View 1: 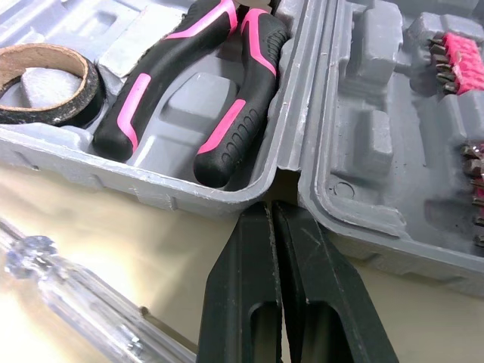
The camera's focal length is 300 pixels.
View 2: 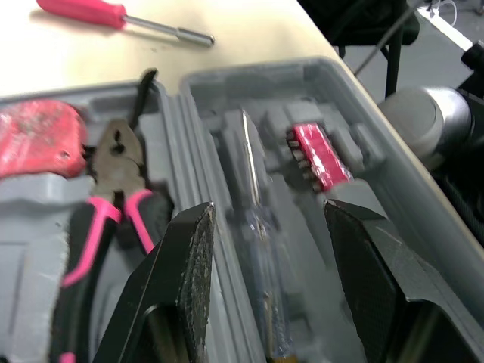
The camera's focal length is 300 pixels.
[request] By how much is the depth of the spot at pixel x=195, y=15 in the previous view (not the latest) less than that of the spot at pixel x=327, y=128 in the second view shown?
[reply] 5.8 cm
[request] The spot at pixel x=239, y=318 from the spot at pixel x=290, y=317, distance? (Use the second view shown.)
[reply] 2.3 cm
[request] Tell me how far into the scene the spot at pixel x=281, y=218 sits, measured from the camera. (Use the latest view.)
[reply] 15.3 cm
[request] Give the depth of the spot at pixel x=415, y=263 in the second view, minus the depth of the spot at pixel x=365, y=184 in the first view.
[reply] -5.1 cm
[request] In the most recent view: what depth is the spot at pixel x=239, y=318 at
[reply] 11.9 cm
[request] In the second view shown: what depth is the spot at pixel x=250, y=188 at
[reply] 15.8 cm
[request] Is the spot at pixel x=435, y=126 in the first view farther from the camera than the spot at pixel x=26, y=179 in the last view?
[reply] no
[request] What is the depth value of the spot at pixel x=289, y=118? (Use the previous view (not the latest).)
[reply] 9.9 cm
